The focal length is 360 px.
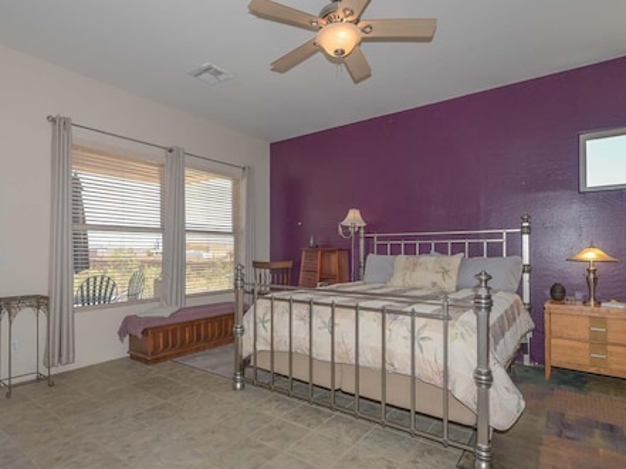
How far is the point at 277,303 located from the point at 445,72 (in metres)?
2.76

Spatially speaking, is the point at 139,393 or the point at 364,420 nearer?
the point at 364,420

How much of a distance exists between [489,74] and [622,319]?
2.48 meters

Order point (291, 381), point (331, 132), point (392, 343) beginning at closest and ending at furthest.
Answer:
point (392, 343) < point (291, 381) < point (331, 132)

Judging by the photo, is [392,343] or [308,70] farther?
[308,70]

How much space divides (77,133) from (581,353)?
16.5 ft

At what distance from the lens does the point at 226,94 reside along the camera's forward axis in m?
4.03

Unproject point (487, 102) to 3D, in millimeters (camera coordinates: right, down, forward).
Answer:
(1885, -1419, 3960)

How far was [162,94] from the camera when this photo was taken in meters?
4.02

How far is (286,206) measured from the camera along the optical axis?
571 cm

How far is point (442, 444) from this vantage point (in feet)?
6.77

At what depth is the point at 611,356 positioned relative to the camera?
2.88m

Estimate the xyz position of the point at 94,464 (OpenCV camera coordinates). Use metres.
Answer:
(-1.18, 1.24, 1.87)

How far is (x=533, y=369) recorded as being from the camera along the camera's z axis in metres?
3.43

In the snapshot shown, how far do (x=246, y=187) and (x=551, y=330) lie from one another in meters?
4.09

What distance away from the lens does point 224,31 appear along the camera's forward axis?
2905mm

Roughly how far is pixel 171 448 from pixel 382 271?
8.64 feet

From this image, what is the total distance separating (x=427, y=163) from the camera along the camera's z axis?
433cm

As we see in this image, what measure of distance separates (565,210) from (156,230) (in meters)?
4.35

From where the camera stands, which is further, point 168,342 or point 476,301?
point 168,342

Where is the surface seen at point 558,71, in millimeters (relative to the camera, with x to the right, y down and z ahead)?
(2381, -1577, 3577)

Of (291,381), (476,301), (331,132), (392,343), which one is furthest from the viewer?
(331,132)

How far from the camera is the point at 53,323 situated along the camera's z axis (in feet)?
10.4
